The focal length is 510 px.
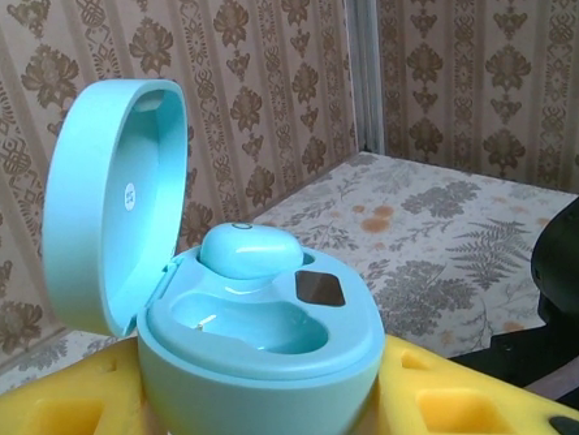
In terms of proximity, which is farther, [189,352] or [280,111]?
[280,111]

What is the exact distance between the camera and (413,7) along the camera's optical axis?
2.786ft

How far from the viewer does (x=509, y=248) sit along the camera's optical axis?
663 mm

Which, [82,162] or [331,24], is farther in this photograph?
[331,24]

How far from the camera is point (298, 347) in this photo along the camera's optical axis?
0.08 metres

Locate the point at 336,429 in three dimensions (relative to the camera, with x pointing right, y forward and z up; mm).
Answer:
(6, 73, -29)

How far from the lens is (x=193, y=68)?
69.8 cm

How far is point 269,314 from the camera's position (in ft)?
0.28

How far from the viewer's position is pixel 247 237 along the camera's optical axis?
99mm

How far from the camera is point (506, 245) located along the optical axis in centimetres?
66.9

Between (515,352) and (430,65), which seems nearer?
(515,352)

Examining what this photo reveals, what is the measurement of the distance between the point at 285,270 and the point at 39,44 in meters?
0.56

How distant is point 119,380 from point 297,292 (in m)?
0.03

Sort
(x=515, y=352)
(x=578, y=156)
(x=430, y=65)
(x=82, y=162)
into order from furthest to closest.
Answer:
(x=430, y=65) > (x=578, y=156) > (x=515, y=352) > (x=82, y=162)

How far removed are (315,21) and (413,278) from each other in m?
0.47

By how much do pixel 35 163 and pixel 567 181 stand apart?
2.527ft

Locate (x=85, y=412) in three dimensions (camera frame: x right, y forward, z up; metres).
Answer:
(-0.029, 0.072, -0.028)

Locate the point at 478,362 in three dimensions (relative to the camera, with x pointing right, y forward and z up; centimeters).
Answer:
(7.9, 22.4, -6.0)

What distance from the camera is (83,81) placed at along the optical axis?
58.6cm

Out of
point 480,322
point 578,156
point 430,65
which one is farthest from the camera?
point 430,65

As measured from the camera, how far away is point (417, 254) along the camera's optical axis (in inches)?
26.58

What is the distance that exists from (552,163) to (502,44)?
201 millimetres
